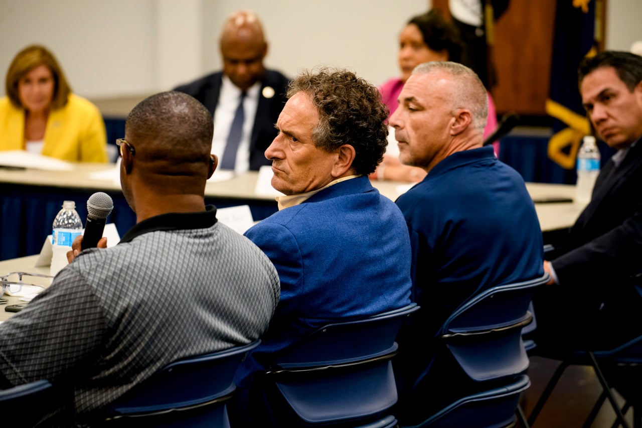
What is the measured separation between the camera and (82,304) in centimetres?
230

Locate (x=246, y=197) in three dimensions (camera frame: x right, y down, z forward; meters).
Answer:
(-0.34, -0.07, 6.74)

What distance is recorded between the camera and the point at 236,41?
8437mm

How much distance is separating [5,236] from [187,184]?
5102 mm

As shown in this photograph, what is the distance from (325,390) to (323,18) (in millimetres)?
10692

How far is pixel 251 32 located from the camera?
845 cm

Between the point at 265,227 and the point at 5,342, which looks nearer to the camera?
the point at 5,342

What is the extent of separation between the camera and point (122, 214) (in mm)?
7160

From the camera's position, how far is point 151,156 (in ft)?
8.63

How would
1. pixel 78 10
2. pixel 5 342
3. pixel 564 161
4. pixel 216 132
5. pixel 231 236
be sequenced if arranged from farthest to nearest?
pixel 78 10 > pixel 564 161 > pixel 216 132 > pixel 231 236 > pixel 5 342

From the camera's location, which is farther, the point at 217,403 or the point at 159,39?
the point at 159,39

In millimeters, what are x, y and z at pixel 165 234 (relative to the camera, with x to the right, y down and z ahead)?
(-259, 34, 2518)

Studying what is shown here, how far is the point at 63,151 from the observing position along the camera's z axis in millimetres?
8805

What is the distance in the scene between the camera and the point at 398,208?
3.63 metres

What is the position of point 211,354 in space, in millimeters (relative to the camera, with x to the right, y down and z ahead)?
(-180, 232, 2480)

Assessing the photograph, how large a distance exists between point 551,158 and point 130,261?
28.8 feet

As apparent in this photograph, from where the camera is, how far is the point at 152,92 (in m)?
13.8

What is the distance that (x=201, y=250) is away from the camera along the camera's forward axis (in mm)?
2562

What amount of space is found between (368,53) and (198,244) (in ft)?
35.5

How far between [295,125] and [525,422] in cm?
154

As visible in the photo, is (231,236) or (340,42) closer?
(231,236)

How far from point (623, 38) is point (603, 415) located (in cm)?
580

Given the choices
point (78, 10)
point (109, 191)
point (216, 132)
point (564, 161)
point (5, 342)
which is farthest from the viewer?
point (78, 10)
